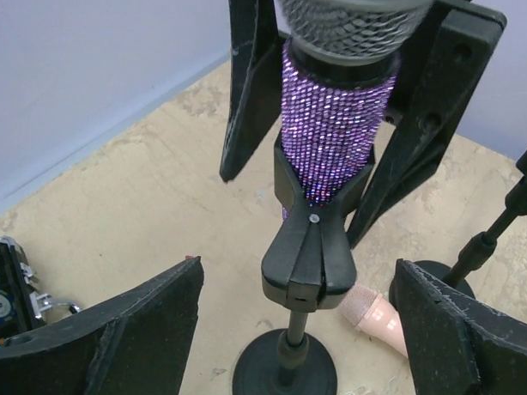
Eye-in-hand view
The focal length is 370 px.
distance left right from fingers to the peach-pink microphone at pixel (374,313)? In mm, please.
Right: 70 mm
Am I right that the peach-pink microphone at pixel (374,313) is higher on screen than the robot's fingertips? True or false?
False
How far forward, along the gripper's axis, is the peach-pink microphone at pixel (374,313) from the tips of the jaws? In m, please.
0.101 m
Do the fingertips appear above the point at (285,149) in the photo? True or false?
False
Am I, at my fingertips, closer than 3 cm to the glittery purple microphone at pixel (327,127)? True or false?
False
